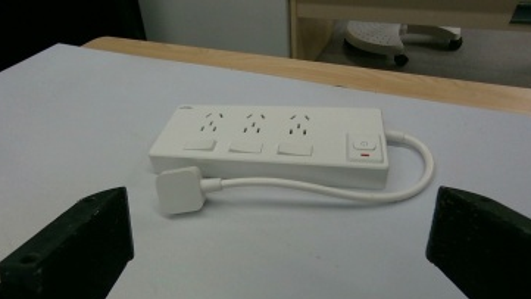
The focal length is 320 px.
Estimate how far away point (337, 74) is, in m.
0.46
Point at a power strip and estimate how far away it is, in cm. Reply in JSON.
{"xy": [314, 145], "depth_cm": 28.1}
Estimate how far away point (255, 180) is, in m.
0.26
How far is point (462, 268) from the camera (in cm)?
8.2
